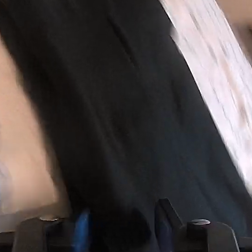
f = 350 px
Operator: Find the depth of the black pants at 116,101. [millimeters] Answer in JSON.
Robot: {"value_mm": 180}
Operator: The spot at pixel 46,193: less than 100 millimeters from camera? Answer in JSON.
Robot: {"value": false}
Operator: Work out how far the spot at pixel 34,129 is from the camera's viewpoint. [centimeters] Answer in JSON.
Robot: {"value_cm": 14.9}
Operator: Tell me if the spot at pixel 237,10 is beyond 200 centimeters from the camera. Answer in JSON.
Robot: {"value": false}
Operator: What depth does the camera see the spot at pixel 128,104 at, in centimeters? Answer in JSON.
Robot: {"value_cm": 18.7}
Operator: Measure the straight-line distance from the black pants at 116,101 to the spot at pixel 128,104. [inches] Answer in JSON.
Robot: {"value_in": 0.4}
